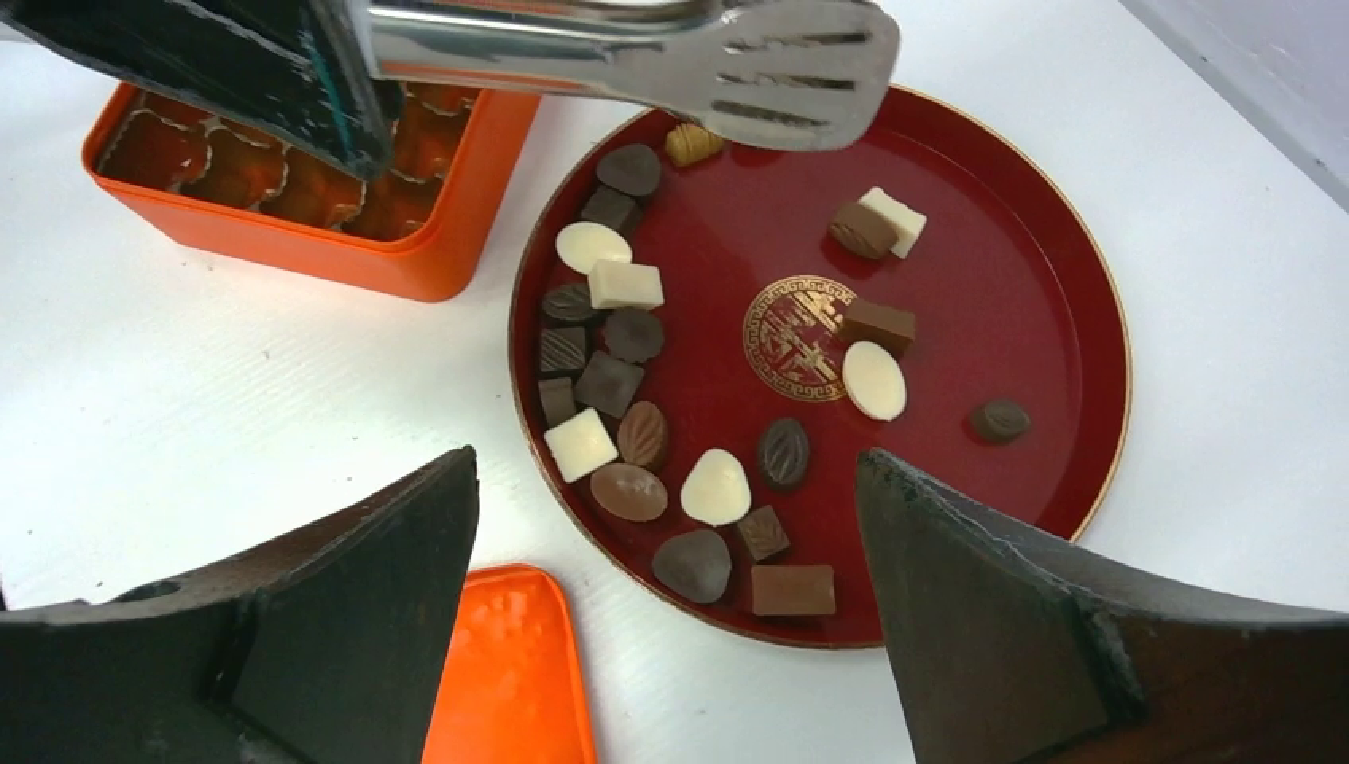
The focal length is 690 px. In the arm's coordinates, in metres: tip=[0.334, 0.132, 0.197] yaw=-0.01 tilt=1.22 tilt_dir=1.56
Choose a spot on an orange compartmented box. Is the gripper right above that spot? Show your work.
Orange compartmented box: at (390, 245)
Where the gripper would land: (660, 544)
Offset right in the picture ≈ -0.125 m
Offset up in the picture ≈ 0.129 m
Picture right, in the arm's axes = (cos(yaw), sin(yaw)) = (cos(-0.01), sin(-0.01)) = (1.000, -0.010)
Picture up, in the arm's axes = (-sin(yaw), cos(yaw)) = (0.010, 1.000)
Move = offset right * picture right + offset up * picture up = -0.125 * (1.000, -0.010) + 0.129 * (0.010, 1.000) = (-0.124, 0.130) m
New position = tip + move = (0.334, 0.132) + (-0.124, 0.130) = (0.210, 0.262) m
Distance to move = sqrt((-0.124)^2 + 0.130^2) = 0.180 m
Lined up (within 0.02 m)? 0.180 >= 0.02, so no
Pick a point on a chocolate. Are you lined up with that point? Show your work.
Chocolate: at (789, 588)
Where the gripper would land: (660, 544)
Offset right in the picture ≈ 0.056 m
Offset up in the picture ≈ -0.018 m
Picture right, in the arm's axes = (cos(yaw), sin(yaw)) = (cos(-0.01), sin(-0.01)) = (1.000, -0.010)
Picture up, in the arm's axes = (-sin(yaw), cos(yaw)) = (0.010, 1.000)
Move = offset right * picture right + offset up * picture up = 0.056 * (1.000, -0.010) + (-0.018) * (0.010, 1.000) = (0.056, -0.019) m
New position = tip + move = (0.334, 0.132) + (0.056, -0.019) = (0.390, 0.113) m
Distance to move = sqrt(0.056^2 + (-0.019)^2) = 0.059 m
Lined up (within 0.02 m)? 0.059 >= 0.02, so no
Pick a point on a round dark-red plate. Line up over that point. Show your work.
Round dark-red plate: at (1004, 287)
Where the gripper would land: (660, 544)
Offset right in the picture ≈ 0.183 m
Offset up in the picture ≈ 0.136 m
Picture right, in the arm's axes = (cos(yaw), sin(yaw)) = (cos(-0.01), sin(-0.01)) = (1.000, -0.010)
Picture up, in the arm's axes = (-sin(yaw), cos(yaw)) = (0.010, 1.000)
Move = offset right * picture right + offset up * picture up = 0.183 * (1.000, -0.010) + 0.136 * (0.010, 1.000) = (0.184, 0.134) m
New position = tip + move = (0.334, 0.132) + (0.184, 0.134) = (0.518, 0.266) m
Distance to move = sqrt(0.184^2 + 0.134^2) = 0.228 m
Lined up already (within 0.02 m)? 0.228 >= 0.02, so no
